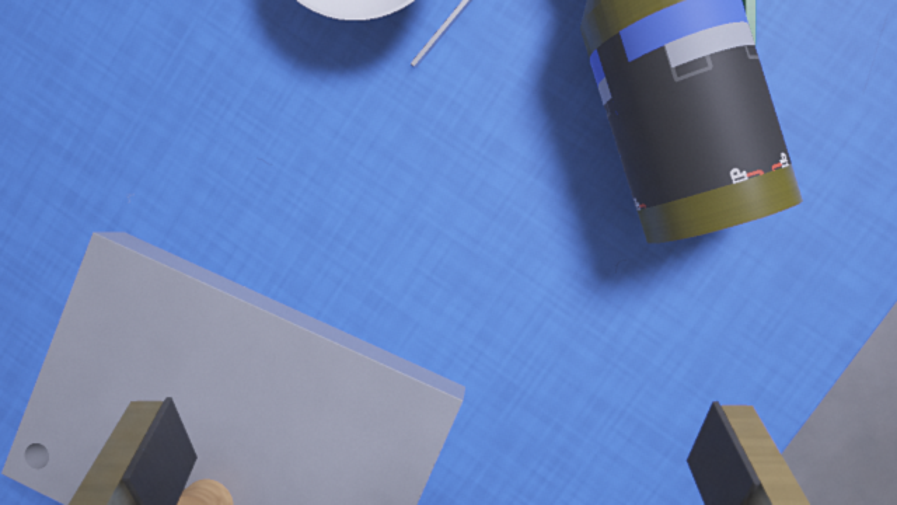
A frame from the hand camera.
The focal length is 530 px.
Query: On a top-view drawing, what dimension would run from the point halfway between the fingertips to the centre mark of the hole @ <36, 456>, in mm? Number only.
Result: 223
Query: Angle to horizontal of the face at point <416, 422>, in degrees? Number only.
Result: 0
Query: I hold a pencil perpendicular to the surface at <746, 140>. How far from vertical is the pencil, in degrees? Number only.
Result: 11
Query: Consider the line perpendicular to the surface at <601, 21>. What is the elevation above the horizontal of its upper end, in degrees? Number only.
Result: 29
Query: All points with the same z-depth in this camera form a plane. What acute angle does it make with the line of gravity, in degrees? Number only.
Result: 85
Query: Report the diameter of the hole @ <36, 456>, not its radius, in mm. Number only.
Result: 13
